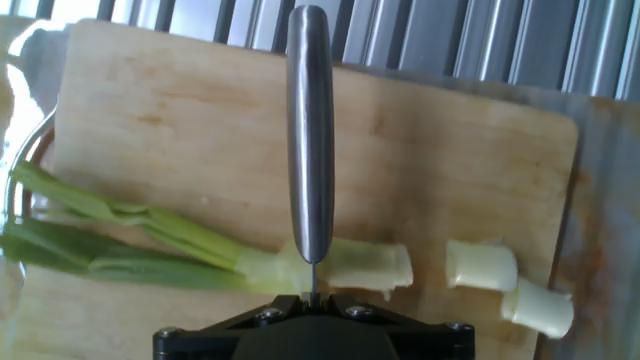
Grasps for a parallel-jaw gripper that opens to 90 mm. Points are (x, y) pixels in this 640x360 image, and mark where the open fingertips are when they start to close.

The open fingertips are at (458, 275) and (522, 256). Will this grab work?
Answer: No

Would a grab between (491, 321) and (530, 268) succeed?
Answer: Yes

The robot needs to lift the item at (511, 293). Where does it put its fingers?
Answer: [[501, 229], [526, 341]]

